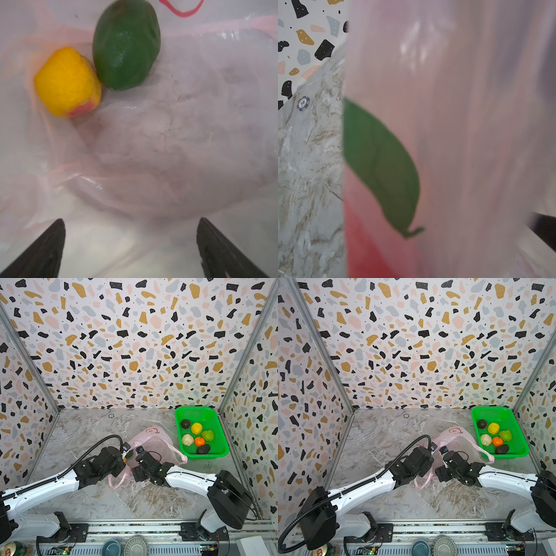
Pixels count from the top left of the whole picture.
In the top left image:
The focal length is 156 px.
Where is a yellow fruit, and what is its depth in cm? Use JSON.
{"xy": [68, 81], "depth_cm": 13.9}
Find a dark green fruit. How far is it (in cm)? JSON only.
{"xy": [126, 43], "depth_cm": 13.9}
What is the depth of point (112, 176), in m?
0.17
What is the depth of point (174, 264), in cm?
14.6
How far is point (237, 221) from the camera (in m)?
0.15
